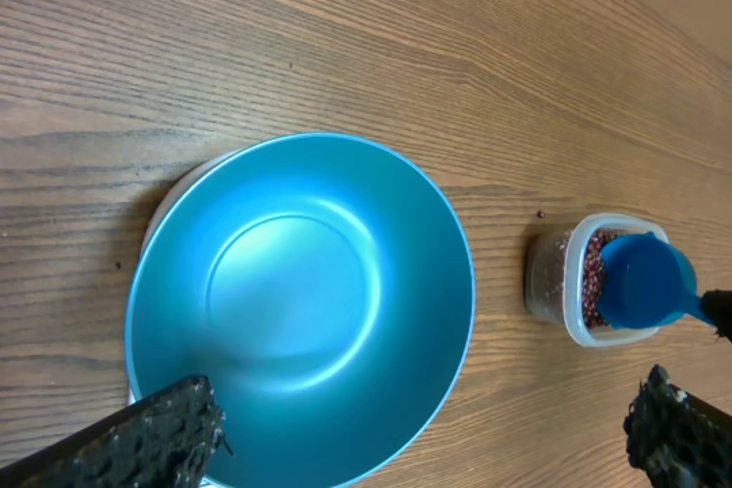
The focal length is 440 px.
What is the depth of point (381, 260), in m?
0.285
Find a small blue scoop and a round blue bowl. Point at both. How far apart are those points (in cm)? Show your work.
Small blue scoop: pixel (651, 282), depth ≈ 38.6 cm
Round blue bowl: pixel (301, 298), depth ≈ 26.3 cm
Gap in the image plane ≈ 27.1 cm
Depth gap = 38.6 - 26.3 = 12.3 cm
Straight-line distance = sqrt(gap in the image plane^2 + depth gap^2) = sqrt(27.1^2 + 12.3^2) = 29.8 cm
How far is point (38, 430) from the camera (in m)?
0.221
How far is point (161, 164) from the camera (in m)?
0.248
